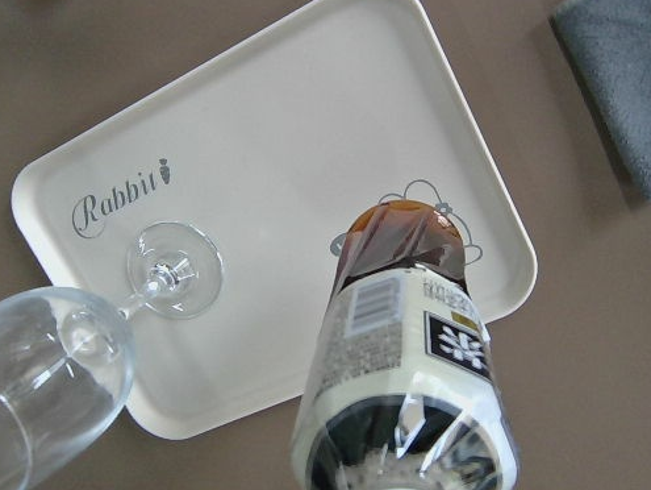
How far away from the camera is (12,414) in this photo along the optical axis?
0.24 meters

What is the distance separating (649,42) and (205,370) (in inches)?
13.81

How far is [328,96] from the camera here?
36.9 centimetres

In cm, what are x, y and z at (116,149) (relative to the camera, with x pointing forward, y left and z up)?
(40.7, 13.9, 6.4)

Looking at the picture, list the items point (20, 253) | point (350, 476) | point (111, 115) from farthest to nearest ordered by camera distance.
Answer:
point (20, 253) → point (111, 115) → point (350, 476)

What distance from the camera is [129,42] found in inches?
15.15

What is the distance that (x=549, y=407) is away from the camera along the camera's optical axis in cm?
40.1

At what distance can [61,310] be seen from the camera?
10.76 inches

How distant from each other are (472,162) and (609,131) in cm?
7.8

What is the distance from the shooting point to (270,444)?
1.488 ft

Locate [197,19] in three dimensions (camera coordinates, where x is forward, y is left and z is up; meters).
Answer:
(0.372, 0.079, 0.139)

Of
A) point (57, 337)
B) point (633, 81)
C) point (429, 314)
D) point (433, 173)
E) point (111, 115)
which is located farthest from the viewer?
point (111, 115)

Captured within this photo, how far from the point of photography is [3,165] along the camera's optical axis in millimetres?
429

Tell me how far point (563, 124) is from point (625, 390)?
17.6 cm

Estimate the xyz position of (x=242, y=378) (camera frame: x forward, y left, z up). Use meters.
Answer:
(0.439, 0.059, -0.094)

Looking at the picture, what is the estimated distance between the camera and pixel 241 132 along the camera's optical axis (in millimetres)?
387

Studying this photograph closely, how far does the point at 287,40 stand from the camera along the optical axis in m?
0.36

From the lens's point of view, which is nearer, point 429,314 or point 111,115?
point 429,314

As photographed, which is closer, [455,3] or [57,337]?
[57,337]

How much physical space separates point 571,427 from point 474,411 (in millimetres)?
336

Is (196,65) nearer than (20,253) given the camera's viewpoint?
Yes

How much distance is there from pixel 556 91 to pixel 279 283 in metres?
0.21

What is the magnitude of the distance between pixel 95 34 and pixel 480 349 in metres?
0.35
